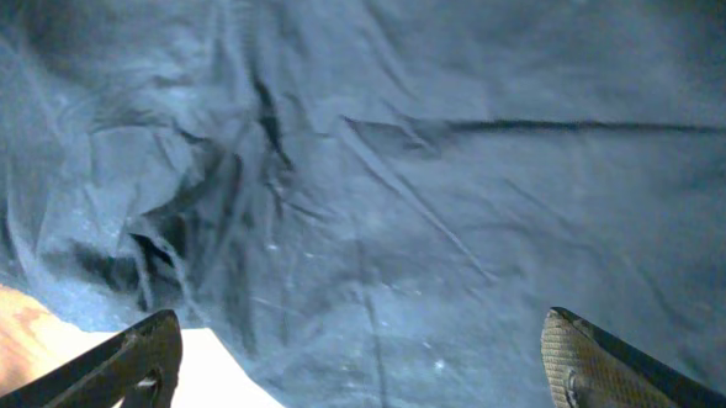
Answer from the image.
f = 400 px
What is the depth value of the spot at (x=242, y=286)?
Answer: 29.6 centimeters.
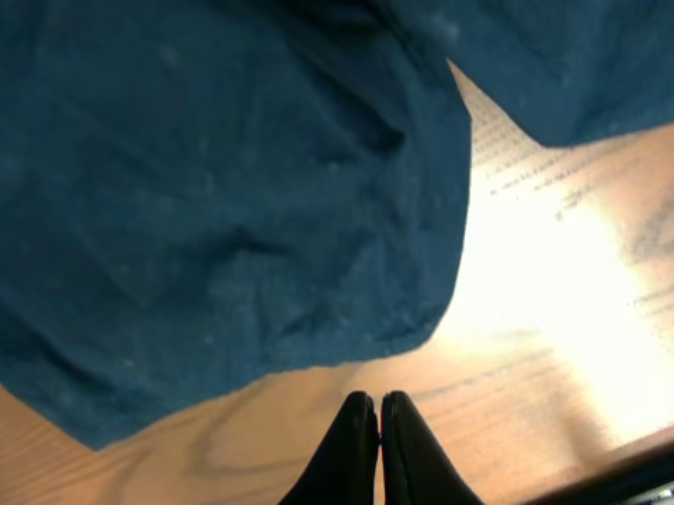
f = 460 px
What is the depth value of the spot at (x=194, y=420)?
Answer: 29.0 centimeters.
